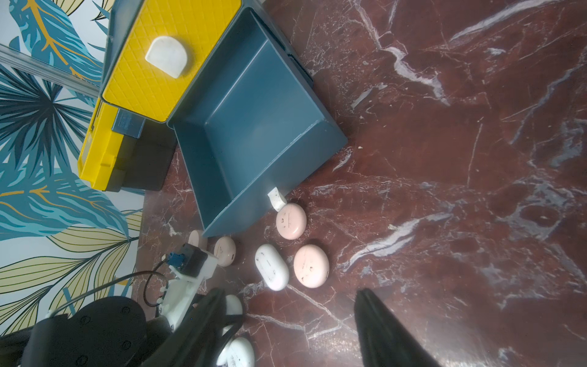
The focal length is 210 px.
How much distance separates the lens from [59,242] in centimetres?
57.4

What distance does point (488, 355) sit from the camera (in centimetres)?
17.3

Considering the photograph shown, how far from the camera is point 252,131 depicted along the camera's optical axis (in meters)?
0.299

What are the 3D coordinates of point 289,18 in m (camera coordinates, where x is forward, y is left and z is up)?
(0.413, -0.004, 0.303)

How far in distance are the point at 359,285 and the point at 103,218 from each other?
793 millimetres

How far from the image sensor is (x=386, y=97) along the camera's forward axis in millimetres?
267

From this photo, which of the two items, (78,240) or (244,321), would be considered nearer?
(244,321)

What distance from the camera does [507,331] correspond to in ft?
0.556

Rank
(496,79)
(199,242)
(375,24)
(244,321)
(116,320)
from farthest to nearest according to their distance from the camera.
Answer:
(199,242), (244,321), (375,24), (496,79), (116,320)

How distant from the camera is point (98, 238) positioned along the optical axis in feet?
2.103

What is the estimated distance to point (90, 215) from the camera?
0.637m

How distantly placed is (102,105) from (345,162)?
0.588 metres

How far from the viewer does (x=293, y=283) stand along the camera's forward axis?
0.298 metres

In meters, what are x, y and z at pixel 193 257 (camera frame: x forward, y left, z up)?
(0.274, 0.125, -0.095)

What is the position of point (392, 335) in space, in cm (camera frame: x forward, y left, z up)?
(6.6, -3.4, -4.6)

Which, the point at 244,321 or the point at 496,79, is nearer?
the point at 496,79

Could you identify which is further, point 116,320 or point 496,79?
point 496,79

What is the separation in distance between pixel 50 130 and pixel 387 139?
0.909 meters

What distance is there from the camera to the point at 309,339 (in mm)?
268

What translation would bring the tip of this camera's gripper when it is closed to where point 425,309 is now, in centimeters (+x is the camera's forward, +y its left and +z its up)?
(10.8, -13.5, -6.9)

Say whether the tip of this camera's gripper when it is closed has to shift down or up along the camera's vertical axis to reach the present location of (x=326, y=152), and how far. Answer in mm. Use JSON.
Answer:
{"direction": "up", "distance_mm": 78}

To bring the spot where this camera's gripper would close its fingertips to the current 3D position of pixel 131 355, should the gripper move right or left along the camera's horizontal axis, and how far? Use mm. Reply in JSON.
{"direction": "left", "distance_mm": 134}

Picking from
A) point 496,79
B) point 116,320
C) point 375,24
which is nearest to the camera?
point 116,320

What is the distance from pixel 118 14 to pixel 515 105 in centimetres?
50.8

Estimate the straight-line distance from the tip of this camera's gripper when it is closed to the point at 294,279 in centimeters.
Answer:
21.8

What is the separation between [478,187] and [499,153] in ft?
0.111

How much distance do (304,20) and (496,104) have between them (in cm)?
32.9
